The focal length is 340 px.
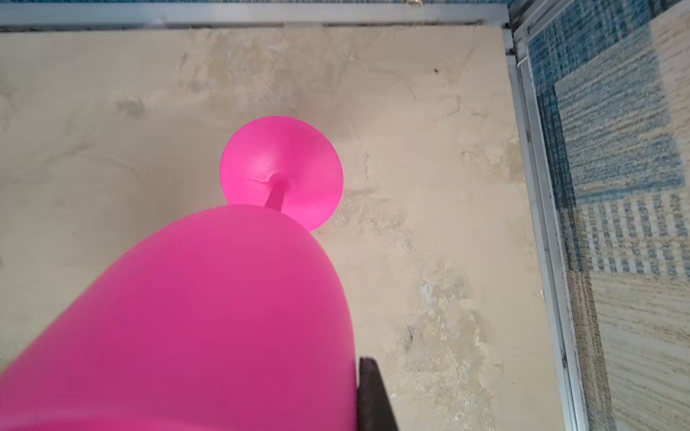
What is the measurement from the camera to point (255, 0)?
349 mm

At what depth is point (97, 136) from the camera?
0.298m

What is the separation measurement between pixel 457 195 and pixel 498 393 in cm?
17.8

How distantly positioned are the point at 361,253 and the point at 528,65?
0.307 meters

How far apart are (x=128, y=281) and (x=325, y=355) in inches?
1.85

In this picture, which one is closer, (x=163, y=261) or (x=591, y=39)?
(x=163, y=261)

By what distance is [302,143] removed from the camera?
198mm

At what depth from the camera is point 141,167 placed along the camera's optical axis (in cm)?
30.0

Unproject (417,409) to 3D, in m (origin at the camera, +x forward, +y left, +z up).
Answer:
(0.313, -0.066, -0.162)

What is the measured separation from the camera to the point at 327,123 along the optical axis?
1.062ft

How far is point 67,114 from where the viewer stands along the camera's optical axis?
0.973 feet

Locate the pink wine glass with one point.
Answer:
[192, 337]

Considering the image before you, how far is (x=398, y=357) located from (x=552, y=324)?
162mm

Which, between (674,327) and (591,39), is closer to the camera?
(674,327)

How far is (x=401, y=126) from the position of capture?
0.332 meters

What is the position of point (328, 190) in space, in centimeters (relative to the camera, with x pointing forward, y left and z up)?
(20.7, 1.0, 1.5)

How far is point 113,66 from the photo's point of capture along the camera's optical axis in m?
0.304

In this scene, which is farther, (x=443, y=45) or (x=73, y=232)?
(x=443, y=45)
